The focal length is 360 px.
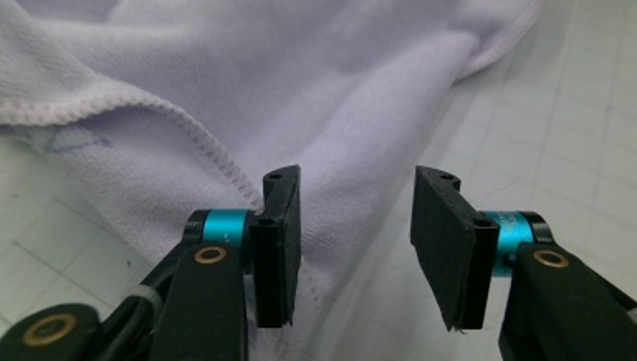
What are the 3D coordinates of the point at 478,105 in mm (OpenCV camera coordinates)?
(75, -35, 167)

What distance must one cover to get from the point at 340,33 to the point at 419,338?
13.4 cm

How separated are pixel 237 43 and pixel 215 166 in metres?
0.06

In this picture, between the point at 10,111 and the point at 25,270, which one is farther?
the point at 25,270

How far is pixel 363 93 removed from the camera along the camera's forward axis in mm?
161

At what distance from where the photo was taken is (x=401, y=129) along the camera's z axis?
14.0 cm

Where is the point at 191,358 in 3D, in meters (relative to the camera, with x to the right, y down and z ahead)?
(-0.017, 0.024, 0.049)

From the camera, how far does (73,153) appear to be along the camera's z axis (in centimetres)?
8.8

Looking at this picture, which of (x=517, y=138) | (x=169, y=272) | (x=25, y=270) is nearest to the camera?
(x=169, y=272)

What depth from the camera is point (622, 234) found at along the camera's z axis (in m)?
0.14

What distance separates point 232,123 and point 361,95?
5.8 cm

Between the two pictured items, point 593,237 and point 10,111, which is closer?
point 10,111

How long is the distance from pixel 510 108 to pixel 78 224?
0.626ft

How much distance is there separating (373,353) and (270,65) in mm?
118

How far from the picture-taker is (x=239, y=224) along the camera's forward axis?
0.267 ft

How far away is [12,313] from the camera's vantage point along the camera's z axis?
0.12m

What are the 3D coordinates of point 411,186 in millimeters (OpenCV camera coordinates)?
(37, 2, 141)

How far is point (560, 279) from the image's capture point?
0.06 meters

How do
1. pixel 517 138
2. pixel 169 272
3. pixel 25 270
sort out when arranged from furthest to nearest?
pixel 517 138, pixel 25 270, pixel 169 272

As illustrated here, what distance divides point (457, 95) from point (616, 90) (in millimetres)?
80

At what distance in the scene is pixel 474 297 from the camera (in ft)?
0.24

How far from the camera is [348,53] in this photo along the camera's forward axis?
170 mm

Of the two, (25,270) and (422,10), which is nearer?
(25,270)
